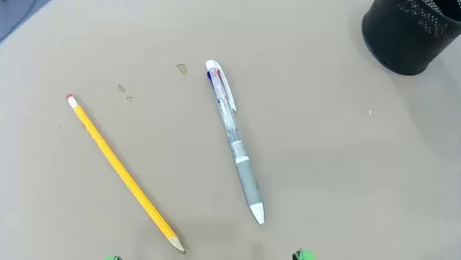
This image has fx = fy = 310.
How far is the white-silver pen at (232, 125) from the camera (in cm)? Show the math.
Physical span ≈ 14.4 cm
Endpoints: (212, 60), (262, 223)
Span in the image = √((262 - 212)² + (223 - 60)²) = 170 px
Distance from the camera = focal length × physical span / span in the image = 310 × 14.4 / 170 = 26.3 cm
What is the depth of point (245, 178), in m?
0.245
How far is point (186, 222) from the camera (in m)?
0.251
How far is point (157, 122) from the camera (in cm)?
26.4
